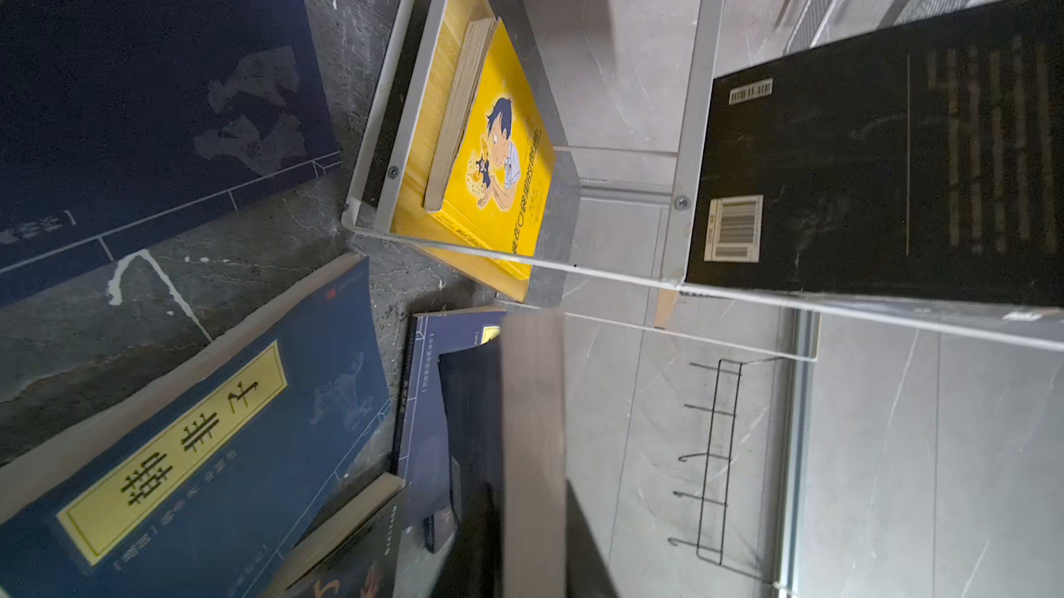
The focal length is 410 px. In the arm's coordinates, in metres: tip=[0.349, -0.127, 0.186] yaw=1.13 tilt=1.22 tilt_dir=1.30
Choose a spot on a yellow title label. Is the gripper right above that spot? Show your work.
Yellow title label: pixel (106, 514)
Where the gripper would land: (73, 371)
Gap right in the image: about -0.010 m (measured parallel to the ground, though from here the point appears right of the landing spot)
Gap up in the image: about -0.046 m
Image right, in the arm's axes = (cos(yaw), sin(yaw)) = (cos(1.13), sin(1.13)) = (0.427, 0.904)
Image up, in the arm's axes = (-sin(yaw), cos(yaw)) = (-0.904, 0.427)
Move = gap right * image right + gap up * image up = -0.010 * (0.427, 0.904) + (-0.046) * (-0.904, 0.427) = (0.037, -0.029) m
New position = tip + move = (0.349, -0.127) + (0.037, -0.029) = (0.386, -0.156) m
Length of the move = sqrt(0.037^2 + (-0.029)^2) = 0.047 m
Lined up (within 0.02 m)? 0.047 >= 0.02, so no
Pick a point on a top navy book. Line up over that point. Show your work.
Top navy book: pixel (134, 102)
Where the gripper would land: (73, 371)
Gap right in the image: about 0.031 m
Gap up in the image: about 0.089 m
Image right, in the arm's axes = (cos(yaw), sin(yaw)) = (cos(1.13), sin(1.13)) = (0.427, 0.904)
Image up, in the arm's axes = (-sin(yaw), cos(yaw)) = (-0.904, 0.427)
Move = gap right * image right + gap up * image up = 0.031 * (0.427, 0.904) + 0.089 * (-0.904, 0.427) = (-0.067, 0.066) m
New position = tip + move = (0.349, -0.127) + (-0.067, 0.066) = (0.282, -0.061) m
Length of the move = sqrt((-0.067)^2 + 0.066^2) = 0.094 m
Lined up before the move (within 0.02 m)? 0.094 >= 0.02, so no
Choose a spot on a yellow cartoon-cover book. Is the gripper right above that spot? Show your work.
Yellow cartoon-cover book: pixel (506, 158)
Where the gripper would land: (73, 371)
Gap right in the image: about 0.279 m
Gap up in the image: about 0.061 m
Image right, in the arm's axes = (cos(yaw), sin(yaw)) = (cos(1.13), sin(1.13)) = (0.427, 0.904)
Image up, in the arm's axes = (-sin(yaw), cos(yaw)) = (-0.904, 0.427)
Move = gap right * image right + gap up * image up = 0.279 * (0.427, 0.904) + 0.061 * (-0.904, 0.427) = (0.064, 0.278) m
New position = tip + move = (0.349, -0.127) + (0.064, 0.278) = (0.413, 0.151) m
Length of the move = sqrt(0.064^2 + 0.278^2) = 0.285 m
Lined up (within 0.02 m)? 0.285 >= 0.02, so no
